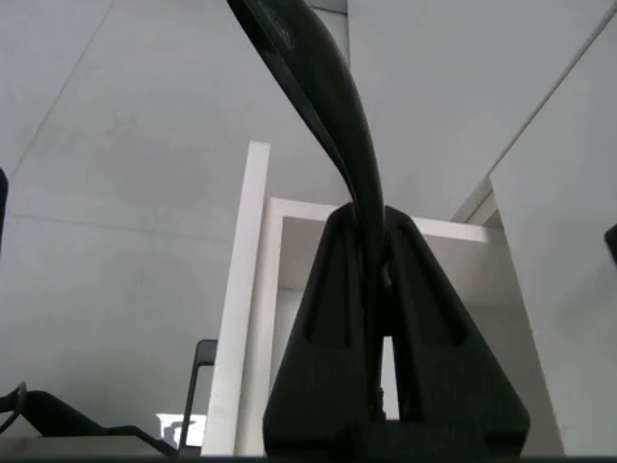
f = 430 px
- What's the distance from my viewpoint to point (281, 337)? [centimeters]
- Approximately 43.5cm
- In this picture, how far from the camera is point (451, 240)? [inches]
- Approximately 15.2in
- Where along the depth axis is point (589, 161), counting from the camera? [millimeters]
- Approximately 263mm
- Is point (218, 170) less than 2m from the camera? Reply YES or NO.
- YES
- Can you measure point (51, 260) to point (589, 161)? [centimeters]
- Approximately 92.2cm
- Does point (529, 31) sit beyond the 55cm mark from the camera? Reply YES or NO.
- NO
